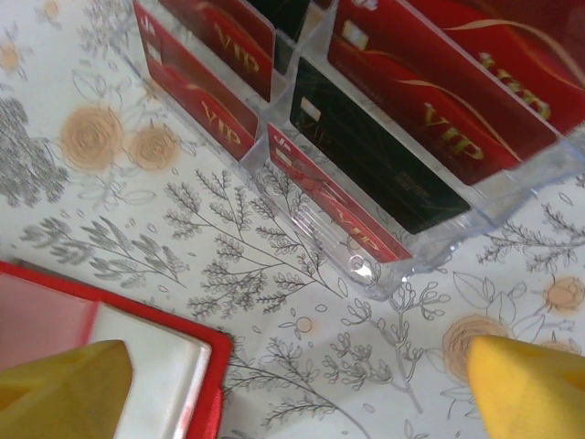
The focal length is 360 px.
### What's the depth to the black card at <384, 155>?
0.146 m

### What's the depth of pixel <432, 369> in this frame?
0.198 m

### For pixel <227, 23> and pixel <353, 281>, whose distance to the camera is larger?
pixel <353, 281>

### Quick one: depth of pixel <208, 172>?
0.213 m

